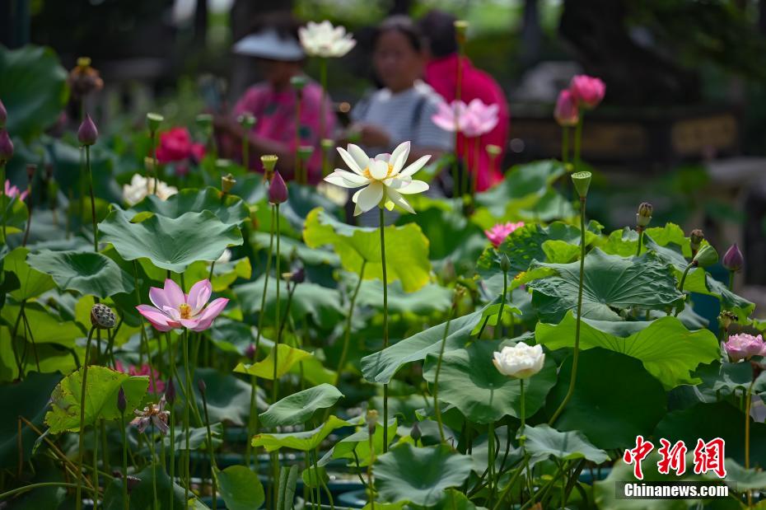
Find the depth of the spot at pixel (476, 384). Reply in plain English.
Estimated at 3.02 metres.

Please determine how far apart the lotus stem near (384, 325) and the tall flower stalk near (582, 194) are. Reply in plain English.
~0.56 metres

In this picture, how far from the camera is the green lotus leaf near (640, 344)? Reply in plain English.
3.01 metres, roughly.

What's the depth of the lotus stem near (384, 325) in this frame? Reply in plain English.
Depth: 3.22 metres.

Which is at less depth: the spot at pixel (75, 320) or the spot at pixel (615, 400)? Reply in plain English.
Closer: the spot at pixel (615, 400)

Camera distance of the tall flower stalk near (582, 194)? Reply in plain English.
It's 2.86 metres away.

How far back from the lens is the spot at pixel (693, 433)? Reply in plain English.
Roughly 2.95 metres.

